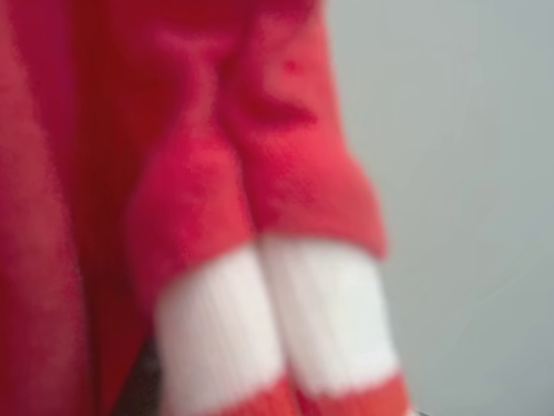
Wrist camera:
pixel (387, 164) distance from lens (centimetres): 62
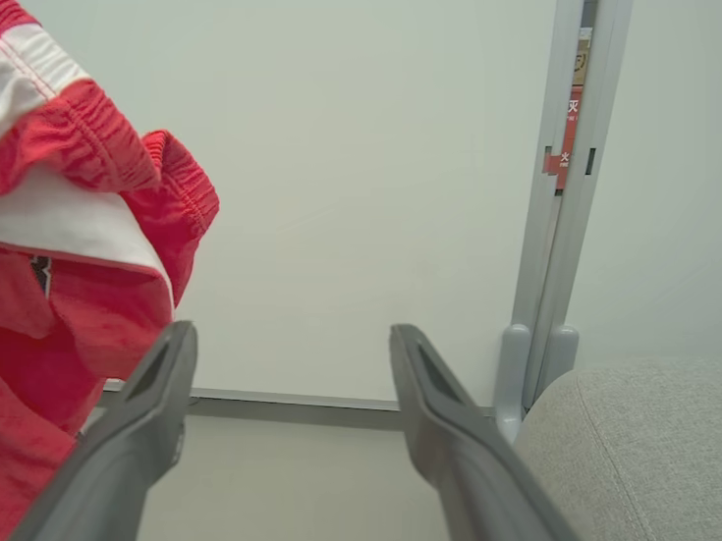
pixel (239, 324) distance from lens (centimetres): 80
